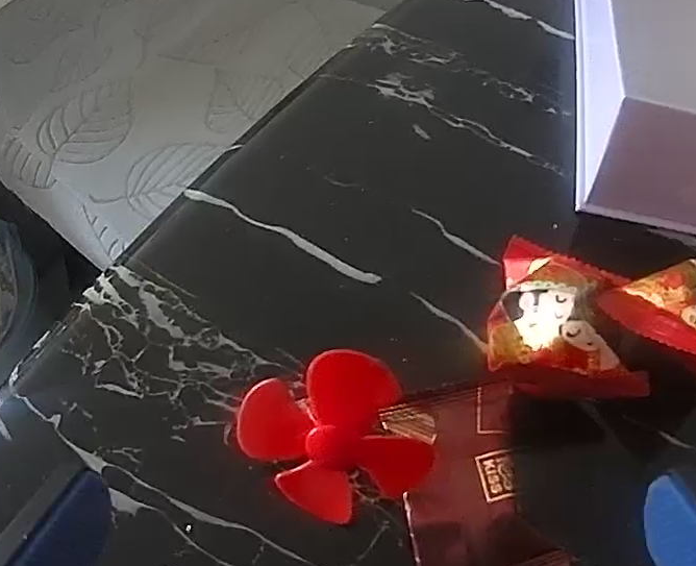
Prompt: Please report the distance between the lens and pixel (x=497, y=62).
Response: 293 mm

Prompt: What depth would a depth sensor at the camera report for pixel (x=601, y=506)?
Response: 180 mm

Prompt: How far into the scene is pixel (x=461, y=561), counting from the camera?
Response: 164 mm

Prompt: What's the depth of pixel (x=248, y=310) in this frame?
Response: 224 mm

